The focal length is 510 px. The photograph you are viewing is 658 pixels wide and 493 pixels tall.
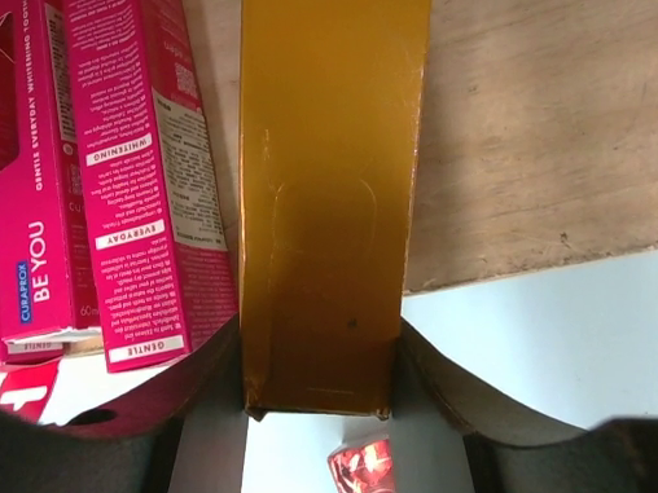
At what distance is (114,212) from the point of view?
6.66 inches

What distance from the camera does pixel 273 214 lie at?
11.0cm

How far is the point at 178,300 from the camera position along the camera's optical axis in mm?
159

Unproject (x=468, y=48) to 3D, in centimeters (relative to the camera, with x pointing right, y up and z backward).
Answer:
(4.8, 6.8, -17.5)

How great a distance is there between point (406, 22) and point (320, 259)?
0.170 ft

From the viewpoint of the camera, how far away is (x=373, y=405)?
121 millimetres

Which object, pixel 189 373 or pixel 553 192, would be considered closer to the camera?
pixel 189 373

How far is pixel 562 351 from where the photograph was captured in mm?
350

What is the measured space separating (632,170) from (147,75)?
0.16 metres

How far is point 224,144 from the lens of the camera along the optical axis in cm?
19.4

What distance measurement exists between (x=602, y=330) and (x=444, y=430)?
1.063 feet

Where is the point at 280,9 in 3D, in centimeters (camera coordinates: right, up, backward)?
(-1.0, 4.7, -10.1)

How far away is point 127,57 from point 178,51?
0.02 m

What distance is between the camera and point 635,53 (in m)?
0.16

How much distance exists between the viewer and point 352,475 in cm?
34.5

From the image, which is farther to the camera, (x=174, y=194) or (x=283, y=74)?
(x=174, y=194)

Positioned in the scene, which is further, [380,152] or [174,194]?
[174,194]
